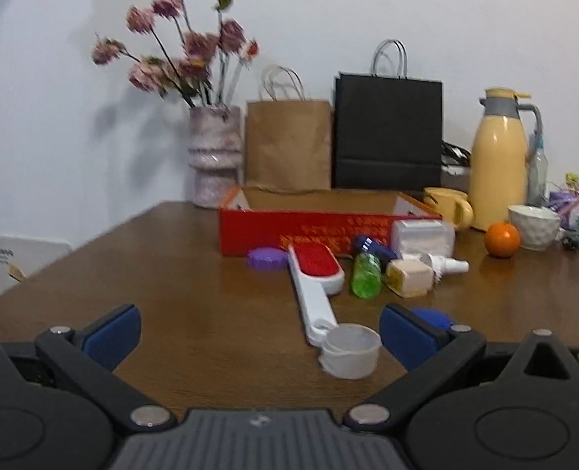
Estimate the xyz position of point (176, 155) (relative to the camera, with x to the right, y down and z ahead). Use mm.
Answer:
(-299, -209, 944)

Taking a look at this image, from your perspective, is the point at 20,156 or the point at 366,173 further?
the point at 20,156

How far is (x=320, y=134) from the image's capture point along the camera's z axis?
0.85 meters

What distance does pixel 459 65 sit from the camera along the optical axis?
0.85 m

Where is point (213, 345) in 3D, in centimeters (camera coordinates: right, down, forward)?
(-6.4, 9.6, 30.9)

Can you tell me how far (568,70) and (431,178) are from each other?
25.07 inches

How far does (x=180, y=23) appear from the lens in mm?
839

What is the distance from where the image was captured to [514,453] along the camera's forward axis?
0.05 m

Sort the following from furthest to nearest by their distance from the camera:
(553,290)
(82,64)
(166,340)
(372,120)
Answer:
(82,64)
(372,120)
(553,290)
(166,340)

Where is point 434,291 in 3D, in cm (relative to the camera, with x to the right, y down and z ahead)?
(17.9, 7.0, 43.4)

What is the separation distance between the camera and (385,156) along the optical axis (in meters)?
0.82

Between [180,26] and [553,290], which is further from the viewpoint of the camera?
[180,26]

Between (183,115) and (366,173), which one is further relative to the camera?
(183,115)

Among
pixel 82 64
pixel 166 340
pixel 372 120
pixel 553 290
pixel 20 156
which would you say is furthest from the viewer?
pixel 20 156

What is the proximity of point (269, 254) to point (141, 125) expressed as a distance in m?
0.65

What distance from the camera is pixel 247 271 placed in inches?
19.00

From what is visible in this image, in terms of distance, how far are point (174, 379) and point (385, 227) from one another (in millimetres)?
370

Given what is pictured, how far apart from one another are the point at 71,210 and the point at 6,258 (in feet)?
1.20

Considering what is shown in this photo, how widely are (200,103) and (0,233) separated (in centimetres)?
88.8

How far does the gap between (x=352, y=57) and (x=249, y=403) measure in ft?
2.81

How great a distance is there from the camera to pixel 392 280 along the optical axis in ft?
1.43

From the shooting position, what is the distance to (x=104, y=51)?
709mm

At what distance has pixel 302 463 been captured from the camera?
0.05 metres
